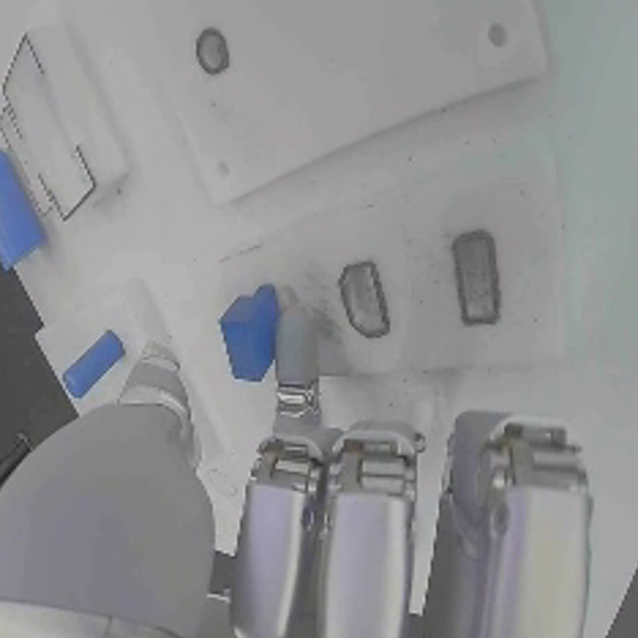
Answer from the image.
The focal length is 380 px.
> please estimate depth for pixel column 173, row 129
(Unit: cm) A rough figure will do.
~13 centimeters
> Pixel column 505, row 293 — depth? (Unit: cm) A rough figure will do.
~11 centimeters
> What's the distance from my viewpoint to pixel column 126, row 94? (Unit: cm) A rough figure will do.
~13 centimeters
